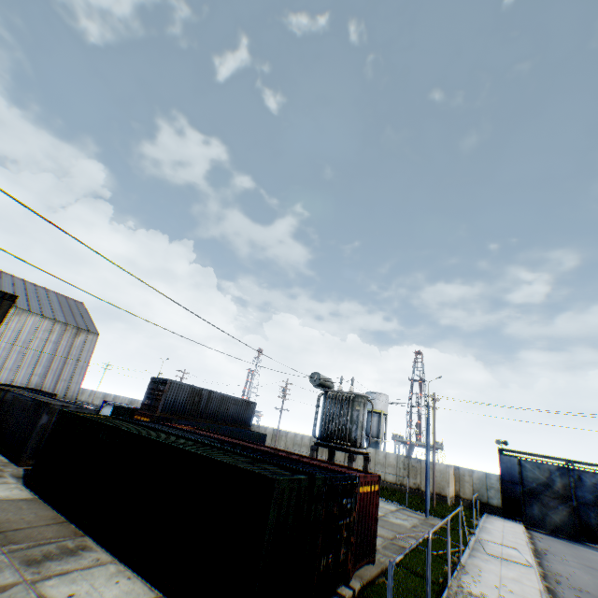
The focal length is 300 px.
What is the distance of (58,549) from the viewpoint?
811 centimetres

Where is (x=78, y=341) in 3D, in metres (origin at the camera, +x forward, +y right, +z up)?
(41.62, -30.63, -5.92)

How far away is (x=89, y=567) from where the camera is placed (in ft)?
24.9

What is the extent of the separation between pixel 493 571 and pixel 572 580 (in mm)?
5428

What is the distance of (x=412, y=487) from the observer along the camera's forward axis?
30750 mm

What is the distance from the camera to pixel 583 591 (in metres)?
13.5

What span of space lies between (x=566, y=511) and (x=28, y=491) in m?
39.6

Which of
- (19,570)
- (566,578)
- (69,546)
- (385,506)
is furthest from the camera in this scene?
(385,506)

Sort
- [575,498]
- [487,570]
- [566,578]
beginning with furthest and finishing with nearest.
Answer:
[575,498] → [566,578] → [487,570]

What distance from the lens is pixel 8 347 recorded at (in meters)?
35.1

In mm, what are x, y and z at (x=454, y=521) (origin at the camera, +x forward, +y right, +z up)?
(22000, 11447, -16397)

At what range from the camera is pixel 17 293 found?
40094 millimetres

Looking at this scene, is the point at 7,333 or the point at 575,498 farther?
the point at 7,333

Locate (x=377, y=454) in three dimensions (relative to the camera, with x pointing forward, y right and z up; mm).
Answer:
(33750, 8807, -17561)

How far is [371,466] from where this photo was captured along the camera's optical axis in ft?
110

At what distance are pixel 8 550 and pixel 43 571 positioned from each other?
1.44m

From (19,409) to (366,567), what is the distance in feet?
66.5

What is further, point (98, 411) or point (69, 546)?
point (98, 411)

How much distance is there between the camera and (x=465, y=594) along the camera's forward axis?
1033cm

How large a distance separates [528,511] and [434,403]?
513 inches

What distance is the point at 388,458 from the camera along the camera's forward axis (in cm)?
3300

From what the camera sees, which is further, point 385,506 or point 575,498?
point 575,498

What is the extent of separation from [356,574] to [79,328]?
151 ft
